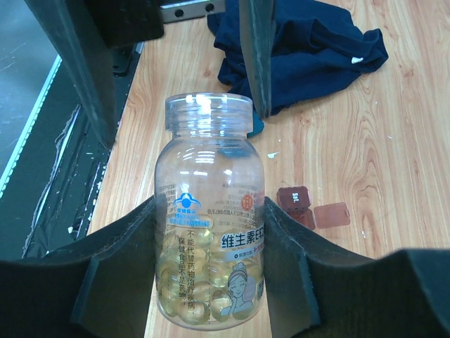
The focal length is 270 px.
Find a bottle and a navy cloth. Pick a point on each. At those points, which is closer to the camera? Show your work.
Bottle: at (209, 170), depth ≈ 10.4 cm
Navy cloth: at (318, 42), depth ≈ 40.2 cm
Comparison: 10.4 < 40.2
Answer: bottle
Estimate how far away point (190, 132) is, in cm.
11.0
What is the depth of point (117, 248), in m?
0.083
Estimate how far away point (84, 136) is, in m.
0.386
